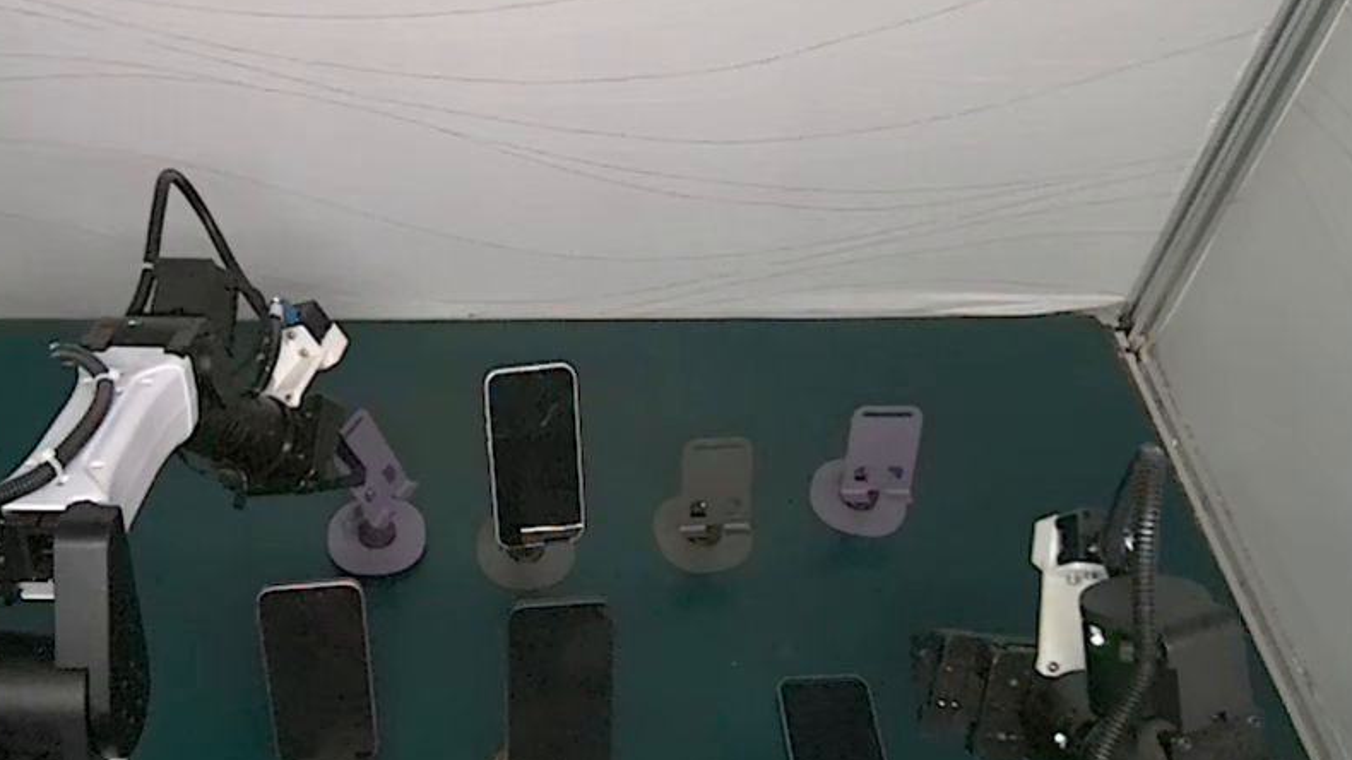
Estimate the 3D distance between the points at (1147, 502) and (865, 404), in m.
0.472
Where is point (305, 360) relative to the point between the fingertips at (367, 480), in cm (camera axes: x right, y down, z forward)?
-4.2, -9.3, -4.9
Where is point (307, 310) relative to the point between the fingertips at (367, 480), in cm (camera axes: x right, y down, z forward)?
-4.2, -13.2, -3.9
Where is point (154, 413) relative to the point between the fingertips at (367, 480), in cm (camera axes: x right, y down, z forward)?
-8.9, -4.8, -29.2
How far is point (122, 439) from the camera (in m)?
0.674
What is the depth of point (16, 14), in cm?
101.1
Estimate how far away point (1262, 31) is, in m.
1.045
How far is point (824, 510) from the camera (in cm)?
110.4
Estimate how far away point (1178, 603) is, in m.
0.587
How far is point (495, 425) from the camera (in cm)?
98.5
